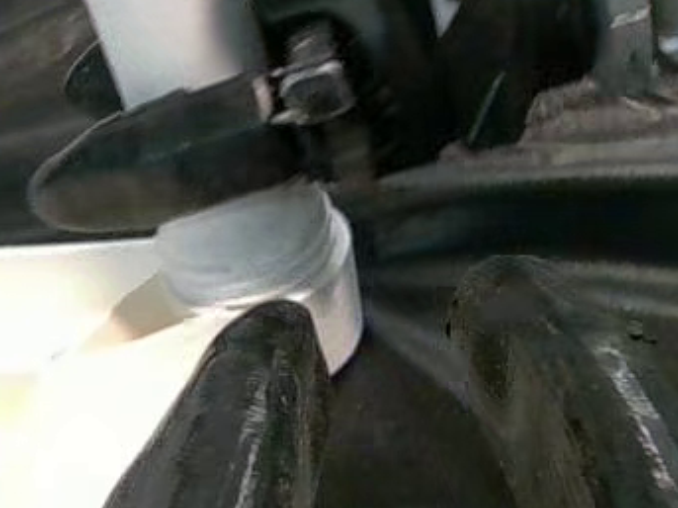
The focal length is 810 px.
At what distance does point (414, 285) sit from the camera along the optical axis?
0.27 metres

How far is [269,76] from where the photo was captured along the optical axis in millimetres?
168

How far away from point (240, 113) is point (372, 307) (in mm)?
111

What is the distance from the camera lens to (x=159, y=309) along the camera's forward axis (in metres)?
0.22

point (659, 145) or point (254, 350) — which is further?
point (659, 145)

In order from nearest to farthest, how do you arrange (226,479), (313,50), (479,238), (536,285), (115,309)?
(226,479) < (536,285) < (313,50) < (115,309) < (479,238)

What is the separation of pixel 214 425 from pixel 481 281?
42 millimetres

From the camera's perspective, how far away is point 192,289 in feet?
0.69

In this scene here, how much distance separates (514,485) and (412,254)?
188 mm

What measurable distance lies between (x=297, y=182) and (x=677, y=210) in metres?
0.14

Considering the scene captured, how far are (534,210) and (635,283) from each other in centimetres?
4.5

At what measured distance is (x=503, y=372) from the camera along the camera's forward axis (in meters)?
0.09

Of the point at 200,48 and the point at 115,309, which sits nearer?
the point at 200,48

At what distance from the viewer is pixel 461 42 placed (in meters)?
0.17

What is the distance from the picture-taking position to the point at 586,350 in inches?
2.91

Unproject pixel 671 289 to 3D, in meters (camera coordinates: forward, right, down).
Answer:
(0.241, 0.098, 0.010)

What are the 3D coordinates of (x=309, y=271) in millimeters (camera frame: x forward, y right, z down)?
(213, -8, 5)

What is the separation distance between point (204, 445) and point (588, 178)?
23.6cm

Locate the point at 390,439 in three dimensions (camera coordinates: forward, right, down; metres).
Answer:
(0.223, 0.014, 0.051)

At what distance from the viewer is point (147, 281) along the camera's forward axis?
22.5 centimetres

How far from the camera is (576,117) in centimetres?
30.5

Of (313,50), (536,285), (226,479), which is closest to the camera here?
(226,479)
